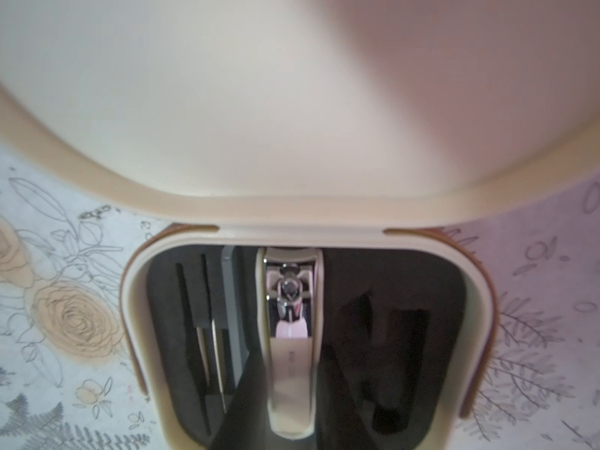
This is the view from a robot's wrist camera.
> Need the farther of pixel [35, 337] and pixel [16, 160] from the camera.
pixel [35, 337]
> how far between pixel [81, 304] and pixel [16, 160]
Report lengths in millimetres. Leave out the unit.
55
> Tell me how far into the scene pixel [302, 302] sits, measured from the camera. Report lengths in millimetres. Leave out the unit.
82
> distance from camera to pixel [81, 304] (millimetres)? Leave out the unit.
100
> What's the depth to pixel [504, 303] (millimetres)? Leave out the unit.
93
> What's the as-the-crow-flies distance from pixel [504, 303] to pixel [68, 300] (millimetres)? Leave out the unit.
167
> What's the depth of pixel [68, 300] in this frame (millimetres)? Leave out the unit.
99
